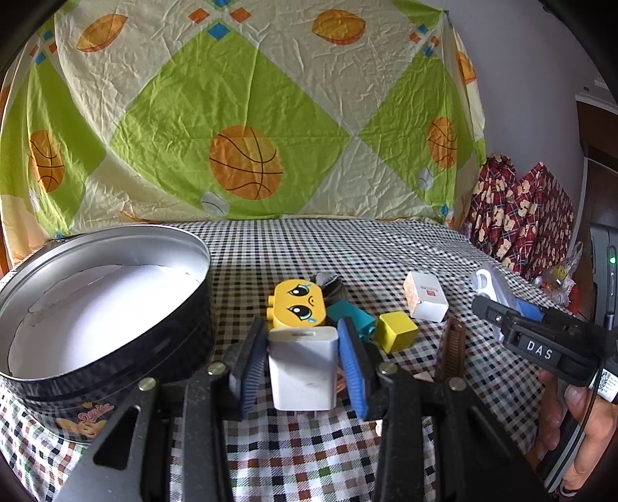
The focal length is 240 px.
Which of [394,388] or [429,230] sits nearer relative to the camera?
[394,388]

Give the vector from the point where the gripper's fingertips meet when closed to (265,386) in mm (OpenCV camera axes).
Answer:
(-26, 55, 25)

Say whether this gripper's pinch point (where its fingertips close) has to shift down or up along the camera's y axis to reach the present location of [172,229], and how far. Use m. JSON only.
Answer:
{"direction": "up", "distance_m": 0.075}

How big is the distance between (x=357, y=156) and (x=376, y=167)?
59mm

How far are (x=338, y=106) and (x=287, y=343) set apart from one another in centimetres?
50.5

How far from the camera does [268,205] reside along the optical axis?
501 mm

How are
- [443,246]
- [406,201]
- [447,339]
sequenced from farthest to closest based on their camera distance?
[406,201]
[443,246]
[447,339]

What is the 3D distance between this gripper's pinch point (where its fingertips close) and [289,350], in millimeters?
23

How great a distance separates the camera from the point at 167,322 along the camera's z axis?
0.115 m

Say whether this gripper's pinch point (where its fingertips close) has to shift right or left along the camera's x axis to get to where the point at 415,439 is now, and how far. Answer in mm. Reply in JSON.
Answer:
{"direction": "right", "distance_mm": 29}

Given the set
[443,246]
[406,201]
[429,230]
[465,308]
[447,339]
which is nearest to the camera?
[447,339]

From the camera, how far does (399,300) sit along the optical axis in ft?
0.902

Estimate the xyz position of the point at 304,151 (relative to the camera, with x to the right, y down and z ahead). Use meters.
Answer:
(0.005, -0.238, 0.458)

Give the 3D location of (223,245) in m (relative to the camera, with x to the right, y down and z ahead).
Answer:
(-0.133, -0.032, 0.384)

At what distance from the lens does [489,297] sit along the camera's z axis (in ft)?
0.538

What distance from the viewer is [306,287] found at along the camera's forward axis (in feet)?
0.633

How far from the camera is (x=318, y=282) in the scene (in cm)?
24.4

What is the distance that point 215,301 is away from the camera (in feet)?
0.801

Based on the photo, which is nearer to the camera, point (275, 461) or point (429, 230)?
point (275, 461)

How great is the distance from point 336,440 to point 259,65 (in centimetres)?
56.5

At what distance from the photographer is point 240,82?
35.0 centimetres

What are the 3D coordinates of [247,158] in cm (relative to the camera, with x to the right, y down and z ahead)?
(-11.0, -21.1, 43.2)

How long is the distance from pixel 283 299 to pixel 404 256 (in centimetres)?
31.1

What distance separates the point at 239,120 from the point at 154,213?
0.883 feet

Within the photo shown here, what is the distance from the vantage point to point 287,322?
153mm

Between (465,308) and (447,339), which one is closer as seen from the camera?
(447,339)

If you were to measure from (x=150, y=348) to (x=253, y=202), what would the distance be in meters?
0.424
